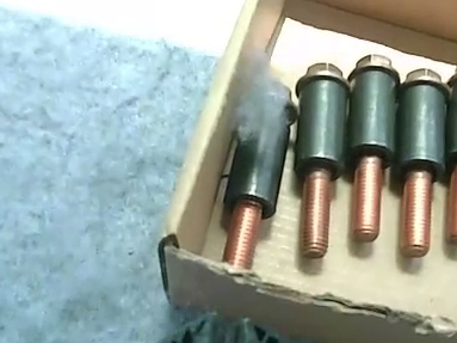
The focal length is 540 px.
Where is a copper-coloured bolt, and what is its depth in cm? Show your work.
Pixel: (365, 198)
Edges: (363, 242), (370, 156)
Apparent size = sqrt((370 - 363)^2 + (242 - 156)^2) = 86 px
True size: about 3.1 cm
Depth = focal length * true size / apparent size = 540 * 3.1 / 86 = 19.5 cm
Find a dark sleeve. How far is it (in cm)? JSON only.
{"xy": [375, 109], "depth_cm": 19.5}
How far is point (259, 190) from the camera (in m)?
0.174
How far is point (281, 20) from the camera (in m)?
0.231
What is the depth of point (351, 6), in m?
0.237
